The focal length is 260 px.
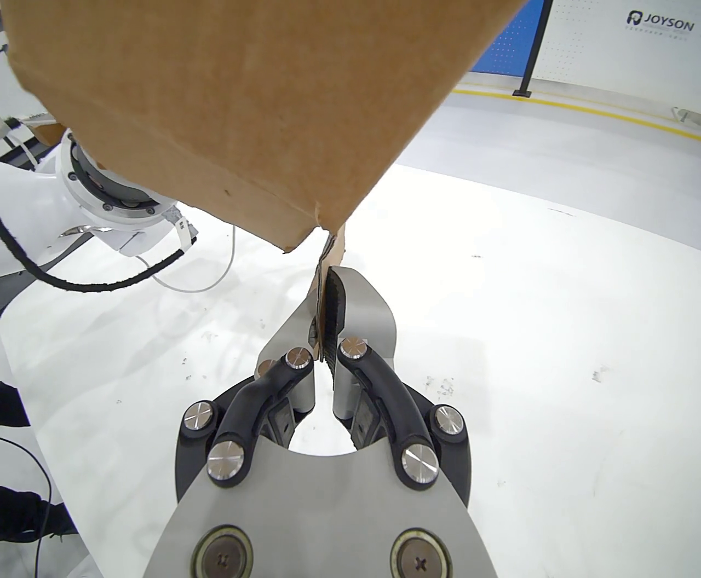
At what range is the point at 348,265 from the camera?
0.33m

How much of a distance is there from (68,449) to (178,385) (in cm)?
11.8

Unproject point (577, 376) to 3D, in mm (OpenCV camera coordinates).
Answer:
(218, 79, 218)

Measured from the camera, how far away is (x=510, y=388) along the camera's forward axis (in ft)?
0.73

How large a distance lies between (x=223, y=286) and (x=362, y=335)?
11.37 inches

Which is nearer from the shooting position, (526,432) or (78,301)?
(526,432)

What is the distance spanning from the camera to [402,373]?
0.803 ft

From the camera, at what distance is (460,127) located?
180.9 centimetres

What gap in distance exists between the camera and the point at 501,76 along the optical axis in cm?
206.6

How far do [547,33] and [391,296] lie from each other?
109.59 inches

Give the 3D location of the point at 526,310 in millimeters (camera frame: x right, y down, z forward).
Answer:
(200, 25, 262)

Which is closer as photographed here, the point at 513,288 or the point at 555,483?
the point at 555,483

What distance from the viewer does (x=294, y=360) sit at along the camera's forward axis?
8.5 cm

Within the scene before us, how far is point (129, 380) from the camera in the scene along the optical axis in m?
0.28

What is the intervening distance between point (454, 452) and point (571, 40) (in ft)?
9.65

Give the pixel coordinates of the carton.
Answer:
(246,104)

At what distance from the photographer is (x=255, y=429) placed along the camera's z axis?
6.8 centimetres

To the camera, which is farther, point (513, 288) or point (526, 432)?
point (513, 288)
